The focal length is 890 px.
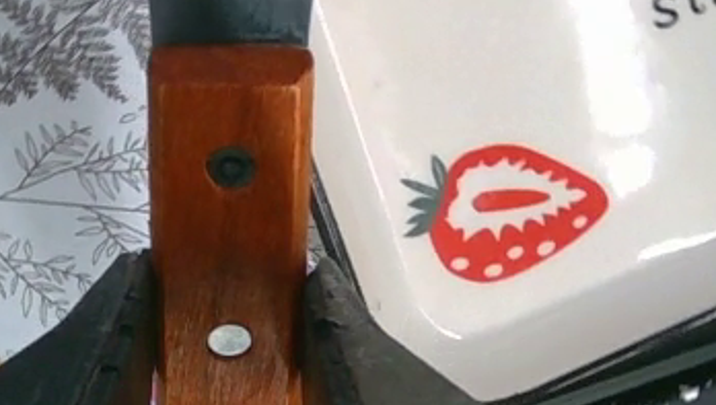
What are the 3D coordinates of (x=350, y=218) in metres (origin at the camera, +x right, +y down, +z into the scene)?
(-0.003, 0.005, 0.279)

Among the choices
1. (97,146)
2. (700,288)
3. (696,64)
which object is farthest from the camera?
(700,288)

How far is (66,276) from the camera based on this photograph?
0.264m

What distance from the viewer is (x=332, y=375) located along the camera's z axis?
0.096 metres

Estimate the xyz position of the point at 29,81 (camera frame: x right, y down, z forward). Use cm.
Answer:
(-9.4, -3.5, 24.2)

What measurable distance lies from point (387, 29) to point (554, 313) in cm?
11.5

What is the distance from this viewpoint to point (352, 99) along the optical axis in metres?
0.267

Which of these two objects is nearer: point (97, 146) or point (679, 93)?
point (97, 146)

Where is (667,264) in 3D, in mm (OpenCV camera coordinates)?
(103, 20, 317)

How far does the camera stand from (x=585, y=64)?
0.285m

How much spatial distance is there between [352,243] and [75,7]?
111mm

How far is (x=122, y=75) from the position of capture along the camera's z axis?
24.9cm

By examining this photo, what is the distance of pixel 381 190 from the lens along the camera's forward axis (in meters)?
0.279

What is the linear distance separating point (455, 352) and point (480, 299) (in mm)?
20

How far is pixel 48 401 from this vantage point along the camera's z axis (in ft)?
0.270

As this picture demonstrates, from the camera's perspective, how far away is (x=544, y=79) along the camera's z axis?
0.927ft

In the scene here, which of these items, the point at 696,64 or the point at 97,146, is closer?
the point at 97,146

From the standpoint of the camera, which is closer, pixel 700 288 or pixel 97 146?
pixel 97 146

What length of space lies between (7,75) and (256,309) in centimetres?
14.7

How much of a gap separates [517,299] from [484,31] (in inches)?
3.58

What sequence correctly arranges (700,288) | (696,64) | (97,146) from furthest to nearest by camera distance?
(700,288) → (696,64) → (97,146)

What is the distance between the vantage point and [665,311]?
32.4 cm

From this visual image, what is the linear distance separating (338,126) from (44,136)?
88 mm
